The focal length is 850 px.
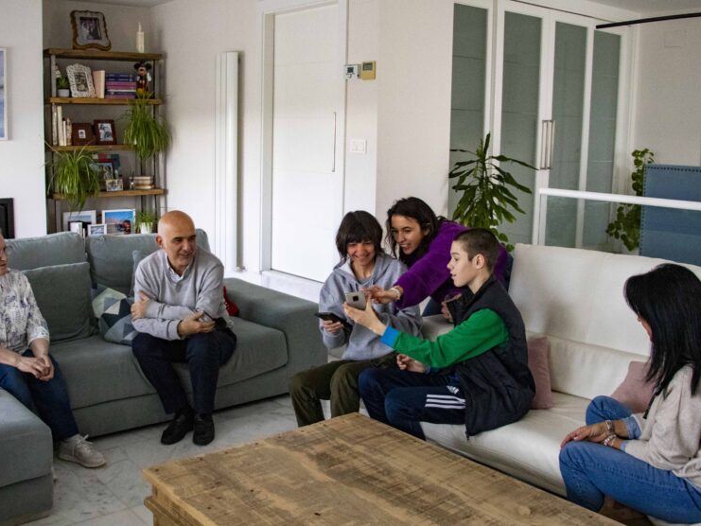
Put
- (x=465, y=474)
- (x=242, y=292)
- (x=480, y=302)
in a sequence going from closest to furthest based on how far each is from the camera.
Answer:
(x=465, y=474) → (x=480, y=302) → (x=242, y=292)

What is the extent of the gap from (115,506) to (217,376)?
2.85 ft

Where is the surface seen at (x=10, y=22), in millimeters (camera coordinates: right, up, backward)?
(-2683, 1903, -6649)

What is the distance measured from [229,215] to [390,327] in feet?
13.3

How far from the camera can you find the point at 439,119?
5.72 m

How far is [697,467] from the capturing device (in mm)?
2387

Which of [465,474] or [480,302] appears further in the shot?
[480,302]

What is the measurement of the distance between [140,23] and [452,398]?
597 centimetres

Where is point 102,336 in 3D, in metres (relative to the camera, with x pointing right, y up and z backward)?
(-1.20, -0.35, -4.07)

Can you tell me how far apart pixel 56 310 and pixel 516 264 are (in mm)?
2142

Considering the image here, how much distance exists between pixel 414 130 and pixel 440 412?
2851 mm

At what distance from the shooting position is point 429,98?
5.65m

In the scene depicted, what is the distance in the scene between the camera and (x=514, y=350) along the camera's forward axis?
3.06m

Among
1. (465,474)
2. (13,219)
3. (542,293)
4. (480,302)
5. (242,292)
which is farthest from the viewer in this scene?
(13,219)

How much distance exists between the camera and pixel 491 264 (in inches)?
123

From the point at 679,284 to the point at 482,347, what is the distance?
2.62 ft

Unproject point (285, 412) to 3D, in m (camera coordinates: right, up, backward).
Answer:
(-0.33, -0.75, -4.25)

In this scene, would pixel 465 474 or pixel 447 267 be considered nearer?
pixel 465 474

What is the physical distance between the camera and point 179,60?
7.53 metres

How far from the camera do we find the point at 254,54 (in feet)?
21.5

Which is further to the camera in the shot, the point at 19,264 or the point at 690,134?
the point at 690,134

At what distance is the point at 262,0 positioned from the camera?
6381mm

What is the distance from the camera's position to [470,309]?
3076 mm
